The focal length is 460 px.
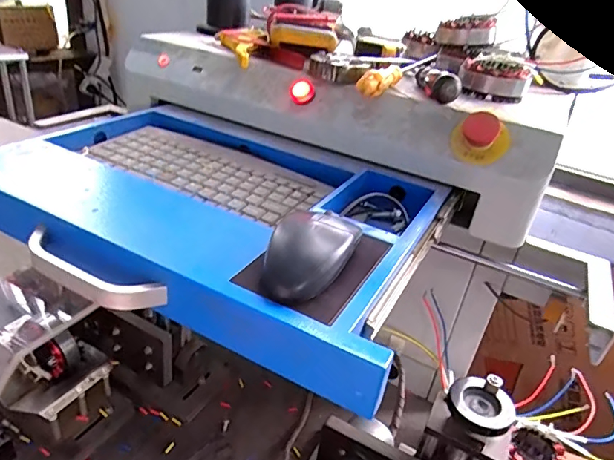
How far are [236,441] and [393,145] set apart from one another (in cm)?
43.7

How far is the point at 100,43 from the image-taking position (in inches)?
71.47

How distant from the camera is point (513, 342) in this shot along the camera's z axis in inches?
51.98

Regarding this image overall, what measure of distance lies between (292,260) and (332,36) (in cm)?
40.6

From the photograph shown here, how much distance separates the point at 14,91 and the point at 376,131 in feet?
5.428

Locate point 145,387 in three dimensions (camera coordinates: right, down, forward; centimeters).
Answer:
(-22.7, 22.2, 65.2)

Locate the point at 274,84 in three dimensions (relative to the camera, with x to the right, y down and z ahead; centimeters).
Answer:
(-4.2, -18.8, 59.7)

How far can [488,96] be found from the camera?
58.9 cm

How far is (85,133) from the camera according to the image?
556mm

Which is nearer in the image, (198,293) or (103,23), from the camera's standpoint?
(198,293)

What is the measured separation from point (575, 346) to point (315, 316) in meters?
1.168

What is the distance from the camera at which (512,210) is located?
0.504 metres

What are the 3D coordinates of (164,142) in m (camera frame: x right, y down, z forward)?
(-0.178, -0.110, 0.580)

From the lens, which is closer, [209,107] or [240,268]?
[240,268]

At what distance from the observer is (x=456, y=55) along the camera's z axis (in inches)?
27.31

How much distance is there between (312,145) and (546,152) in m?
0.255

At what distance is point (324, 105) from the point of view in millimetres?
568

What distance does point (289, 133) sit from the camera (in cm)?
57.7

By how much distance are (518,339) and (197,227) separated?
119.1 centimetres

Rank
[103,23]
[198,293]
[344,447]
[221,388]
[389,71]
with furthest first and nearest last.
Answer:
[103,23]
[221,388]
[389,71]
[344,447]
[198,293]

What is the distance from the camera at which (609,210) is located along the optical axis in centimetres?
112.3

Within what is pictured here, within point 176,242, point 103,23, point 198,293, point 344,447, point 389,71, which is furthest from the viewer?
point 103,23

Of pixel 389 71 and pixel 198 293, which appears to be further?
pixel 389 71
